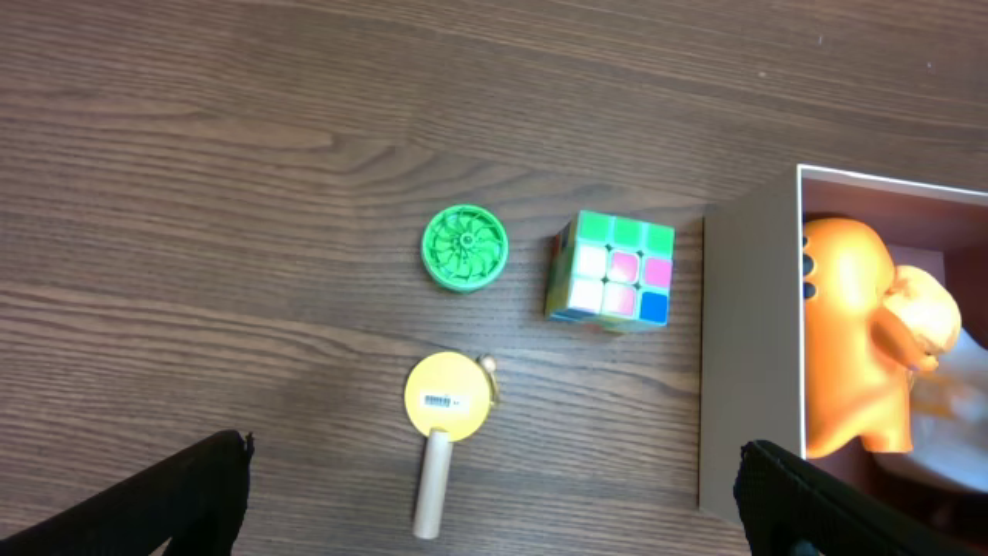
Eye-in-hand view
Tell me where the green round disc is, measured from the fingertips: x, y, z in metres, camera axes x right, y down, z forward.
[-0.017, -0.057, 0.203]
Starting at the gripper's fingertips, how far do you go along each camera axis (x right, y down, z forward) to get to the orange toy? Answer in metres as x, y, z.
[0.203, 0.004, 0.179]
